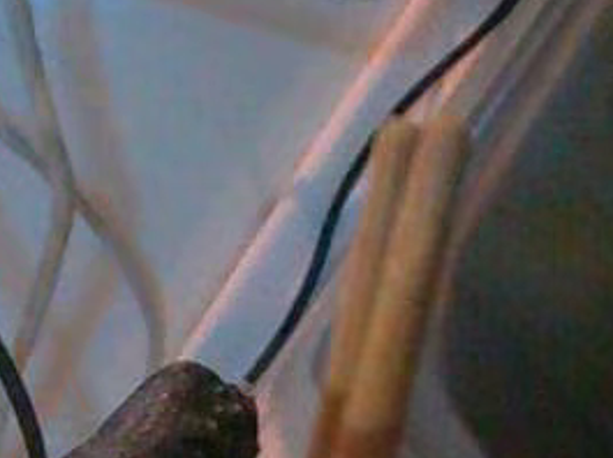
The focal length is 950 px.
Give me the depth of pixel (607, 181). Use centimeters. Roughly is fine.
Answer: 36 centimeters
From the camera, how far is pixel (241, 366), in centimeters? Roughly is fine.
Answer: 45 centimeters
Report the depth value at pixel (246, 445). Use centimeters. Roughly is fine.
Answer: 10 centimeters
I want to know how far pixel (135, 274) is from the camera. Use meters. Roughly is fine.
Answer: 0.45 meters
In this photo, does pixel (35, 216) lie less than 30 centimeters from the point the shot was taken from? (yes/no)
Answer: no
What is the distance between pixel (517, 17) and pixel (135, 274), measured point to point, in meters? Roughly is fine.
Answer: 0.21 meters
